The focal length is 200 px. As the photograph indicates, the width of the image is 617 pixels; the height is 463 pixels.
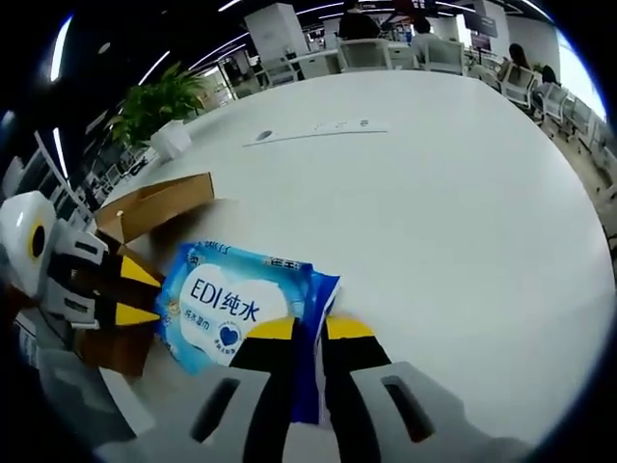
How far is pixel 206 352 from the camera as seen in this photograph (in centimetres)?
11.9

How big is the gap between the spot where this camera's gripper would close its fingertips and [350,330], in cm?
4.0

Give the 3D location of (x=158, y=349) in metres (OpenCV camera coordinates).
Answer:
(-0.181, 0.146, 0.161)

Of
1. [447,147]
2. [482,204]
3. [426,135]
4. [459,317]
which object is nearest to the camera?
[459,317]

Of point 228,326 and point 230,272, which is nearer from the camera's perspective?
point 228,326

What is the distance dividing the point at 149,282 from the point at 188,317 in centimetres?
5.6

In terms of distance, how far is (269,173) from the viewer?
0.297 meters

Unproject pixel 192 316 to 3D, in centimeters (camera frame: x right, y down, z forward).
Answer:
(-9.8, 7.4, 13.9)

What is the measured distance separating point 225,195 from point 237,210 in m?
0.057

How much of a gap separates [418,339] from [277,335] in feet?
0.341

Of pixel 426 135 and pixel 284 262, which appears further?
pixel 426 135

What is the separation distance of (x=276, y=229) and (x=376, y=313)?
136 millimetres

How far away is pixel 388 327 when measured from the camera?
13.0 centimetres

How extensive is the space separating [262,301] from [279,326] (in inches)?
1.58

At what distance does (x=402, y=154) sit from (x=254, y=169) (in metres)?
0.231

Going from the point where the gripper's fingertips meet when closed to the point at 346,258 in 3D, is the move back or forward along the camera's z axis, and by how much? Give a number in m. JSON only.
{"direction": "forward", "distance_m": 0.048}

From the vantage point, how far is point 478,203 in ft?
0.533

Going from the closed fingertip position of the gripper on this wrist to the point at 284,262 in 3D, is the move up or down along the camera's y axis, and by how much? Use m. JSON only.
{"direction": "up", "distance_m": 0.031}

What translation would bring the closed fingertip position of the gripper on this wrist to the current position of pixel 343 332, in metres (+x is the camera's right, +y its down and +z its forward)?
(0.005, -0.005, -0.040)

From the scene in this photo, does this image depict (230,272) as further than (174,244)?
No

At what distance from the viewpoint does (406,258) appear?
15.8 centimetres

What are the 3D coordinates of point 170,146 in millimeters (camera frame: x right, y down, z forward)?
(-493, -292, 555)

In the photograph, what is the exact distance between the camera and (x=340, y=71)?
258.5 centimetres

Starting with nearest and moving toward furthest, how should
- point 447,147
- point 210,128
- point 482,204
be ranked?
point 482,204
point 447,147
point 210,128

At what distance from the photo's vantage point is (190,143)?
629 mm

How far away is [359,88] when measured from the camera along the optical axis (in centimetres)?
47.2

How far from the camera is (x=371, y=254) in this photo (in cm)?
17.1
